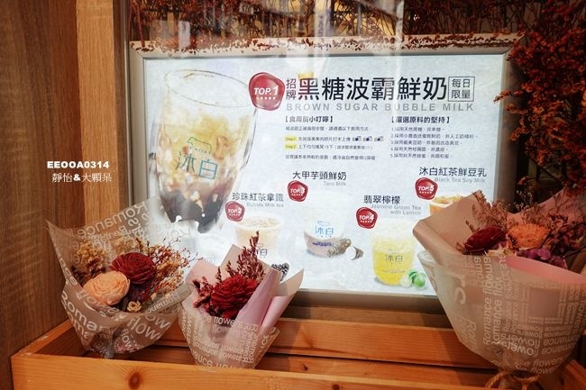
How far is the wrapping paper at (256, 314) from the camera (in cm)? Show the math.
Edges: (241, 248), (197, 363)
Real span ≈ 17.2 cm
Span in pixels = sqrt((241 - 197)^2 + (363 - 248)^2) = 123 px
Focal length ≈ 390 px
Depth = focal length * real span / span in pixels = 390 * 17.2 / 123 = 54.5 cm
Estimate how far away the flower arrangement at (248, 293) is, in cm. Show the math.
Edges: (253, 236), (253, 368)
Real span ≈ 18.4 cm
Span in pixels = 368 - 236 = 132 px
Depth = focal length * real span / span in pixels = 390 * 18.4 / 132 = 54.4 cm
